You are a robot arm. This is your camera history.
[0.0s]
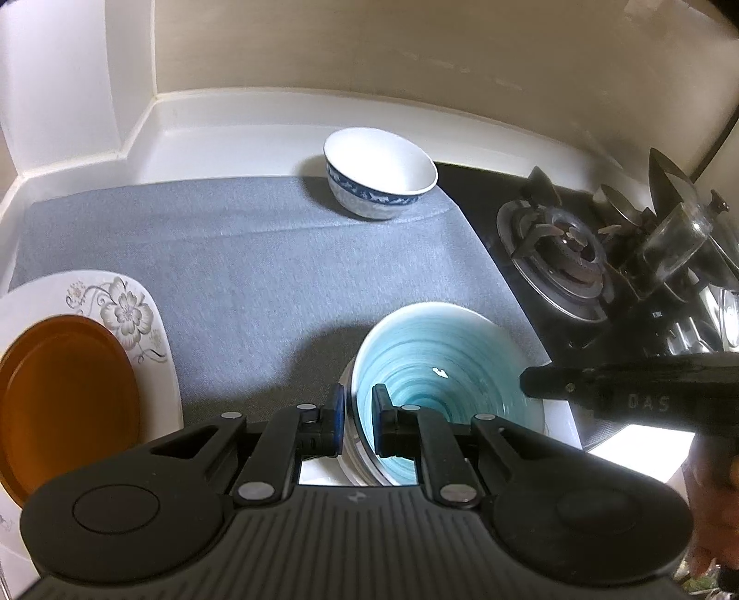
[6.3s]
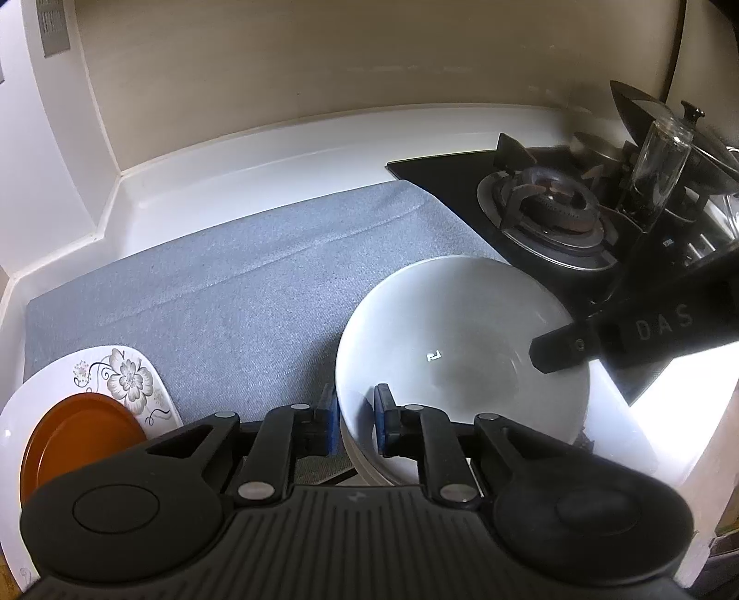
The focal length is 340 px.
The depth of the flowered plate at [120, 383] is 8 inches.
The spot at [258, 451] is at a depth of 3 inches.
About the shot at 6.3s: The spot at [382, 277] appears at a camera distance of 12 inches.
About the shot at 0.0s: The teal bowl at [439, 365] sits 8 inches from the camera.
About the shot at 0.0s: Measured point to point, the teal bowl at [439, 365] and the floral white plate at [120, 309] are 9 inches apart.
